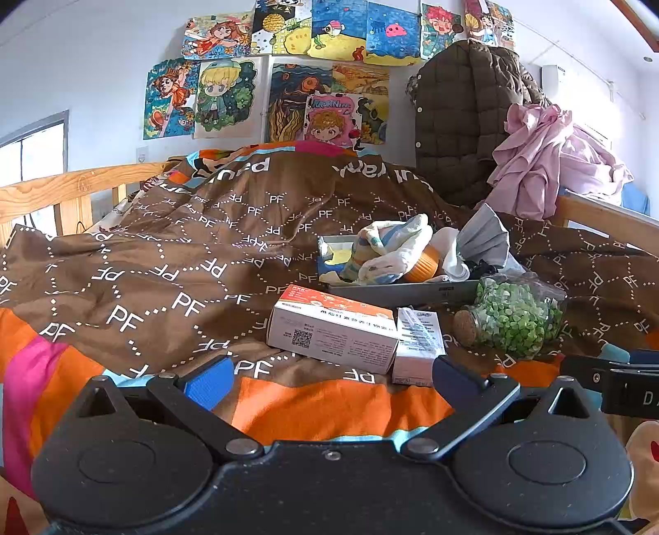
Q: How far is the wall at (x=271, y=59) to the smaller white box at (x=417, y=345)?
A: ~1.316 meters
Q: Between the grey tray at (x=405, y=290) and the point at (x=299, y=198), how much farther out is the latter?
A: ~0.329 meters
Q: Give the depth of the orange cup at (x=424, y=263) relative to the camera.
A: ~0.426 meters
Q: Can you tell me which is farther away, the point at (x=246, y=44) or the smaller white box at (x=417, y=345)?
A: the point at (x=246, y=44)
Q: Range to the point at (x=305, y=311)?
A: ~0.304 meters
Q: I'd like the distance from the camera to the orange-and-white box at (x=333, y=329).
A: ~0.299 meters
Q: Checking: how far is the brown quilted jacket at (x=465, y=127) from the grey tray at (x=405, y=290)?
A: ~0.783 meters
